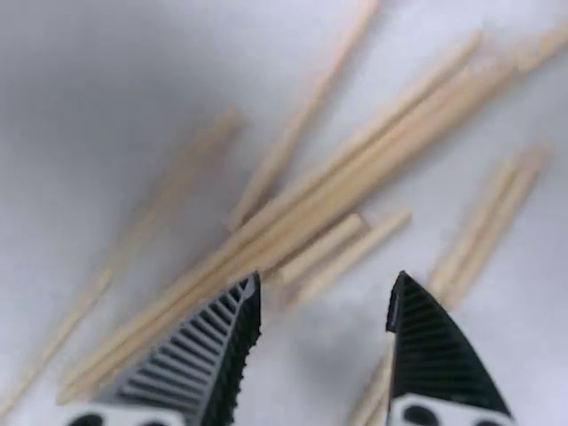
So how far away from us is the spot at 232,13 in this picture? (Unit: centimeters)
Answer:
Somewhere near 12.6 centimeters.
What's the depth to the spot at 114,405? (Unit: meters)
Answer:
0.079 meters, roughly.
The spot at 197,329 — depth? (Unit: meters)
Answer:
Somewhere near 0.102 meters.
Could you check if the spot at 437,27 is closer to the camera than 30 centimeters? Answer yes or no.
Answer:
Yes.
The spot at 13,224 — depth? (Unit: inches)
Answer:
The depth is 6.3 inches.
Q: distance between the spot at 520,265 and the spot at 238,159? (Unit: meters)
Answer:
Around 0.104 meters.
